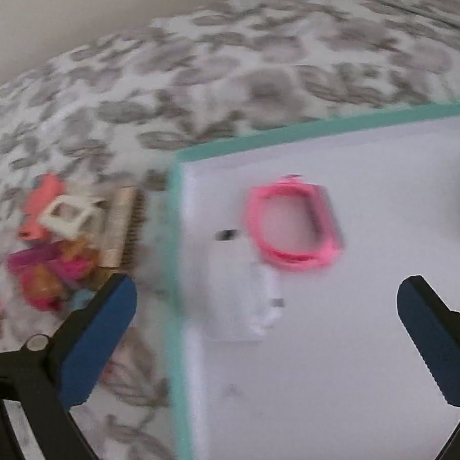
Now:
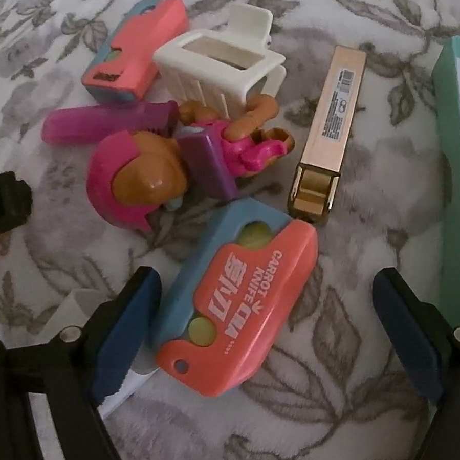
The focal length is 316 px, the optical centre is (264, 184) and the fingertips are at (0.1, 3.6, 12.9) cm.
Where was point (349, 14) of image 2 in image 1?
[141, 150]
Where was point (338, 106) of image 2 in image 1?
[114, 229]
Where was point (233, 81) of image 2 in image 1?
[66, 231]
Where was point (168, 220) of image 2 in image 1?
[64, 304]
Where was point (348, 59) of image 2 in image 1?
[122, 196]
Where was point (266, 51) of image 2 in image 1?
[86, 204]
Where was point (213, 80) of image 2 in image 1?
[59, 232]
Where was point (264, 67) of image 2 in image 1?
[82, 217]
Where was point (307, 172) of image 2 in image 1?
[103, 270]
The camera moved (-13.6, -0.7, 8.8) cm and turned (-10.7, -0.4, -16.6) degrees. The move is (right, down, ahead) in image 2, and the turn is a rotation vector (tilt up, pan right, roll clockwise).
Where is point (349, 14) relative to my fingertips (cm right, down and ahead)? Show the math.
Same point in image 1: (141, 150)
Lens distortion: too large to triangulate
Depth ≈ 16.5 cm
Right of the camera ≈ 5.1 cm
Down from the camera ≈ -10.2 cm
From the fingertips = (right, down, depth) − fingertips = (5.1, -10.2, 16.5) − (0.1, 3.6, 12.9) = (5.0, -13.8, 3.6) cm
Between the fingers? no
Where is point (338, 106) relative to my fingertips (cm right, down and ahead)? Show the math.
Same point in image 1: (114, 229)
Lens distortion: too large to triangulate
Depth ≈ 12.2 cm
Right of the camera ≈ 3.0 cm
Down from the camera ≈ -3.2 cm
From the fingertips = (right, down, depth) − fingertips = (3.0, -3.2, 12.2) − (0.1, 3.6, 12.9) = (2.9, -6.8, -0.7) cm
Between the fingers? no
